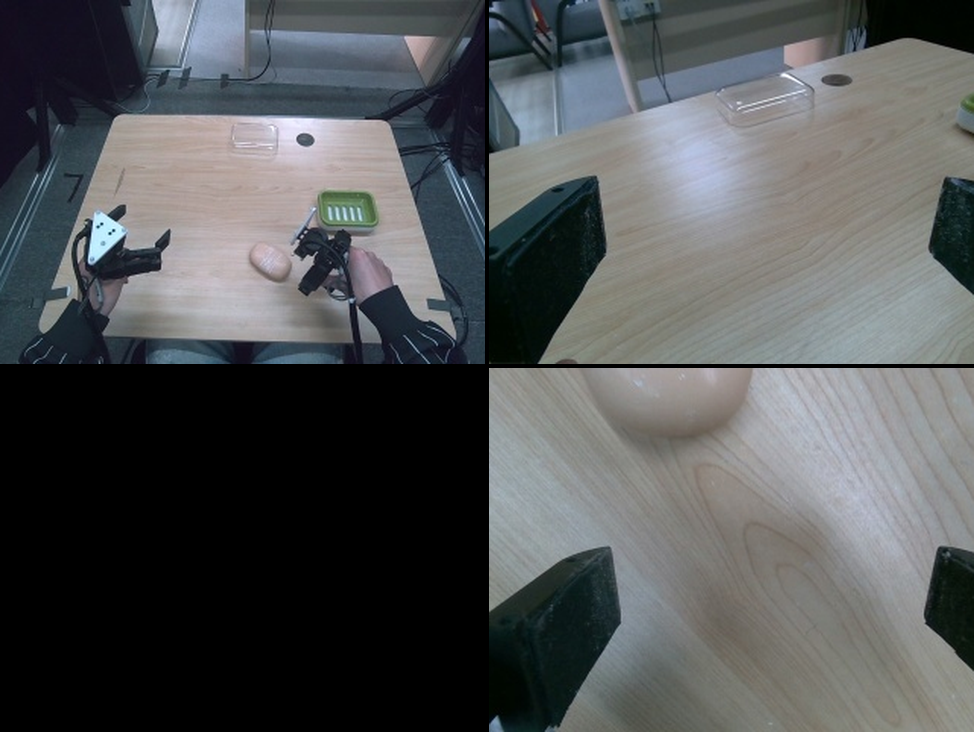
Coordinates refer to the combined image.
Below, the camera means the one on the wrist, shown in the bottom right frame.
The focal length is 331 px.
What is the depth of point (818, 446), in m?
0.13
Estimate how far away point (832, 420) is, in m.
0.12
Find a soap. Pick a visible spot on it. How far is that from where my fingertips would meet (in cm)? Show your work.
Where the fingertips would meet: at (780, 569), depth ≈ 11.2 cm
Soap: at (668, 397), depth ≈ 10.2 cm
Forward = object depth − fingertip depth = 10.2 − 11.2 = -1.0 cm
Right of the fingertips ≈ -3.5 cm
Down from the fingertips ≈ -5.4 cm
Straight-line distance = √(forward² + right² + down²) = √((-1.0)² + (-3.5)² + (-5.4)²) = 6.5 cm
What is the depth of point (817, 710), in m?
0.15
